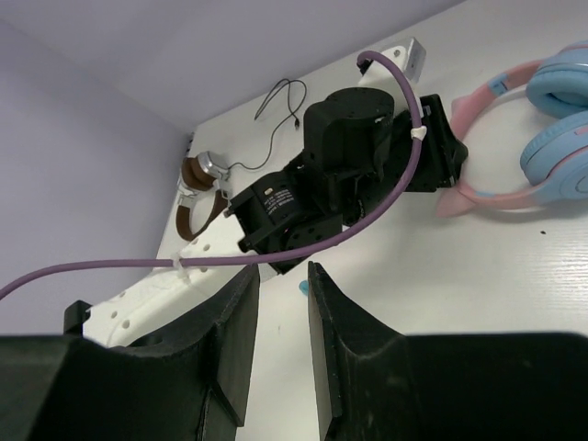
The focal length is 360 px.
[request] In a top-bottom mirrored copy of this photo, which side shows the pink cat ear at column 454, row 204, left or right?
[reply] Right.
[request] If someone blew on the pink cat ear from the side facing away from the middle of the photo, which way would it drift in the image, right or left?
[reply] Left.
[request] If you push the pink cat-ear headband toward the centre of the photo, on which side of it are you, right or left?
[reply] Right.
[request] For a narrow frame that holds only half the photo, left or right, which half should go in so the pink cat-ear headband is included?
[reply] Right.
